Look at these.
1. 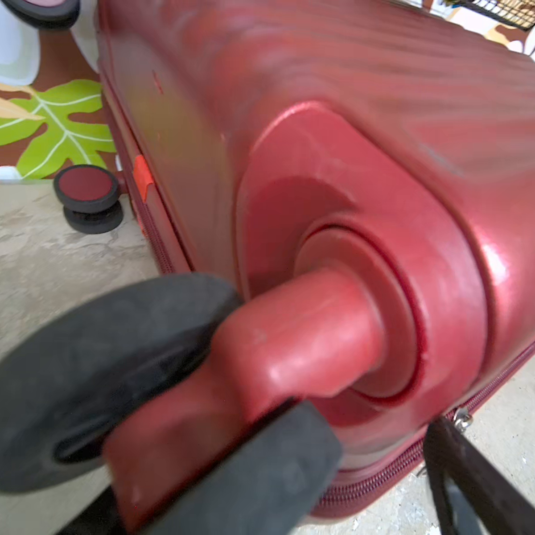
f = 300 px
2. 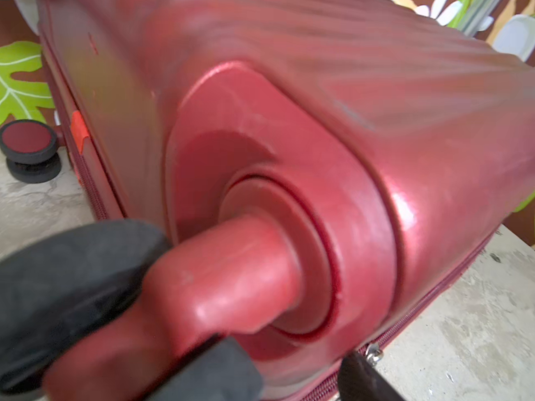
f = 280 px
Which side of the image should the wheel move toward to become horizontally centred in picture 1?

Right.

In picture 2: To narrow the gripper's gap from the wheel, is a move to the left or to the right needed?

Left.

